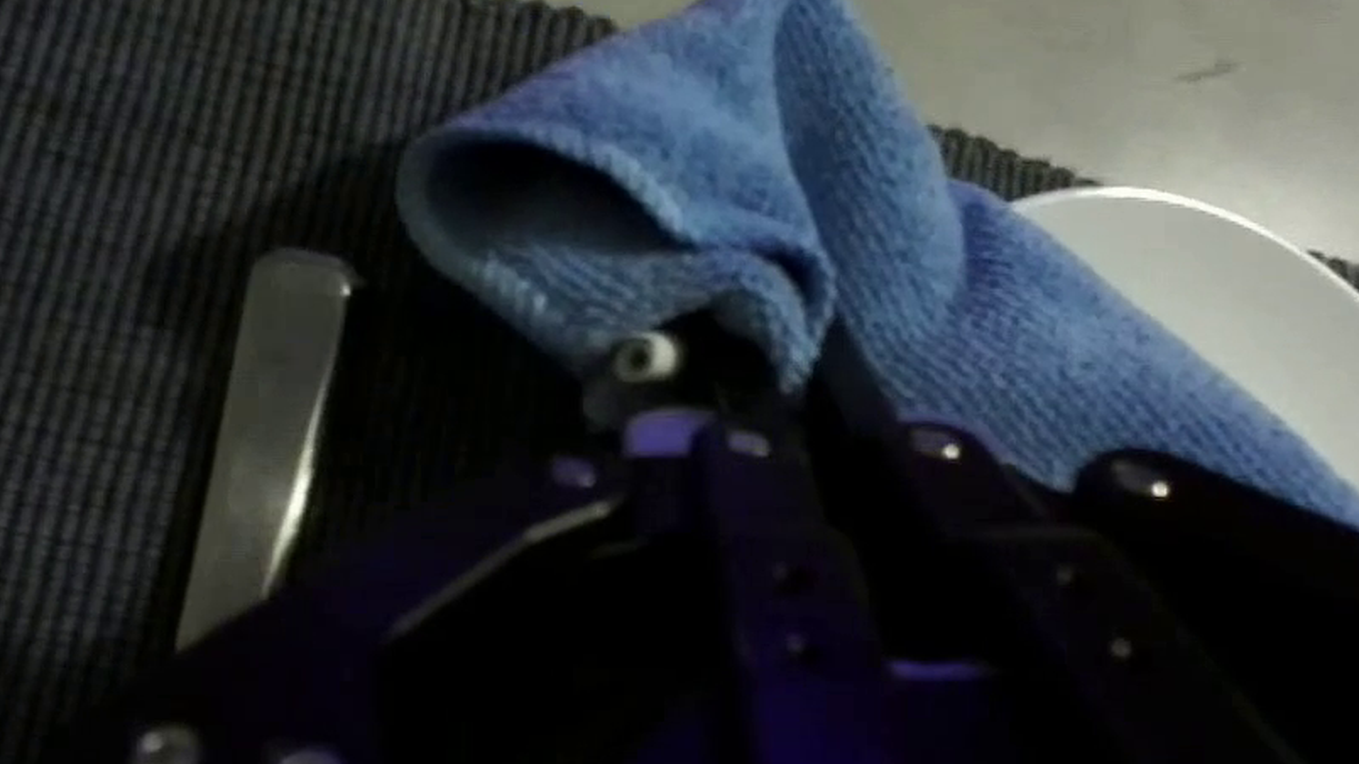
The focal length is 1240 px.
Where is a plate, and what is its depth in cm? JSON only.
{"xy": [1285, 333], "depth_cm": 21.8}
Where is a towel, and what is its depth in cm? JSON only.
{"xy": [876, 198], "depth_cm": 16.3}
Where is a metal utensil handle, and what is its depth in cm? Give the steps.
Pixel: (267, 436)
Endpoints: (215, 442), (316, 464)
Apparent size = sqrt((316 - 215)^2 + (464 - 442)^2) = 103 px
Physical size: about 1.4 cm
Distance from the camera = focal length * physical size / apparent size = 1240 * 1.4 / 103 = 16.9 cm
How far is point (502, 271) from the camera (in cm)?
15.8
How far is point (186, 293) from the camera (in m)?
0.17
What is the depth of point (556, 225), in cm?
15.9
